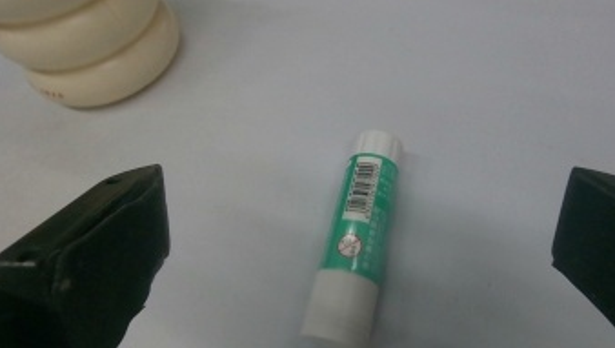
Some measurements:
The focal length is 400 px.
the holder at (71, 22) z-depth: 20.9 centimetres
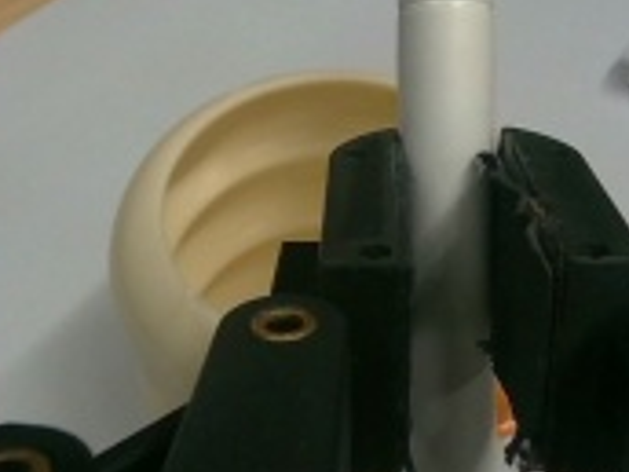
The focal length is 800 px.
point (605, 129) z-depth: 32.5 centimetres
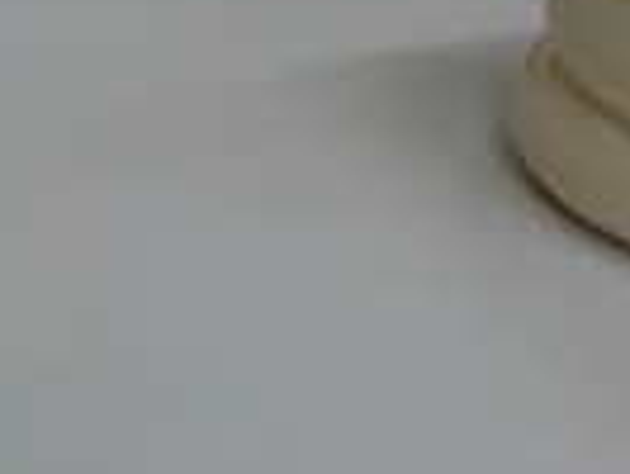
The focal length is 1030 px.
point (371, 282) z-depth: 25.7 centimetres
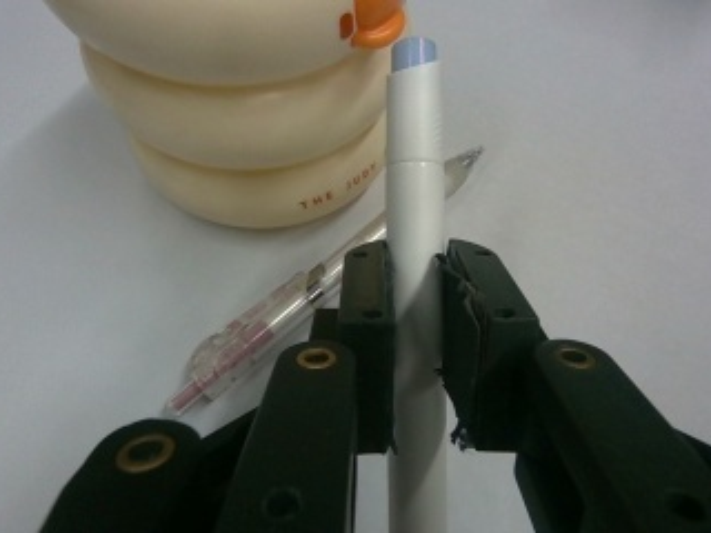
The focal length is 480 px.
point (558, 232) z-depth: 18.6 centimetres
